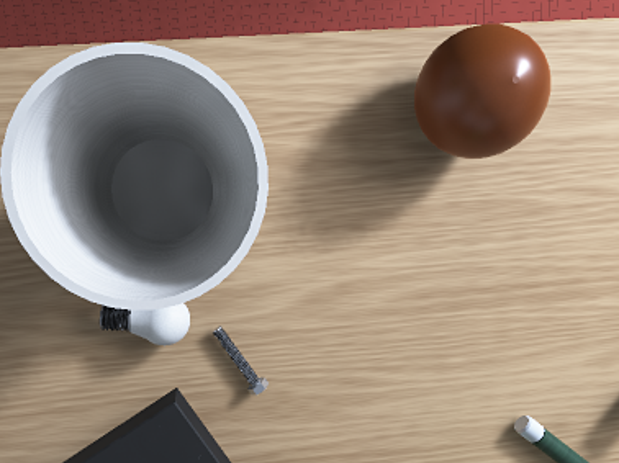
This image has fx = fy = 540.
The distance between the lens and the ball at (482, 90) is 232 mm.
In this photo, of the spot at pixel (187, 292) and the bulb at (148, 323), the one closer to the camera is the spot at pixel (187, 292).
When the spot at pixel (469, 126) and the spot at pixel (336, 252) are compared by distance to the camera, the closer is the spot at pixel (469, 126).
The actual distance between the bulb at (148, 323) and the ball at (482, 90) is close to 174 mm.
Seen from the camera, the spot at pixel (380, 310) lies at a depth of 285 mm.
